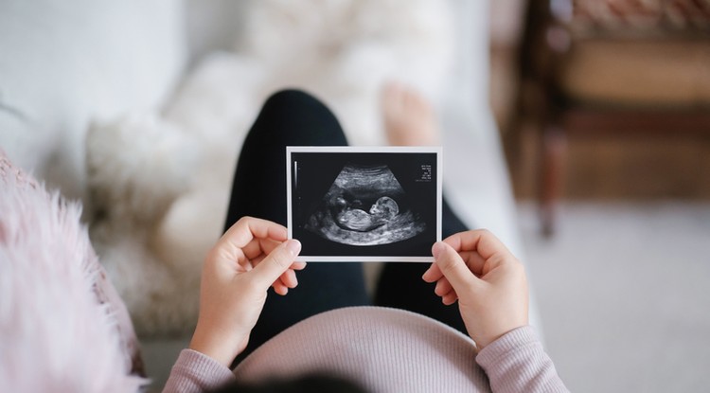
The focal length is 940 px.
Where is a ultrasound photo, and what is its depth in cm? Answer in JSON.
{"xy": [364, 202], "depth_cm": 90.6}
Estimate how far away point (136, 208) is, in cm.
118.8
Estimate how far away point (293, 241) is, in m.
0.868
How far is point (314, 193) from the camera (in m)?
0.896
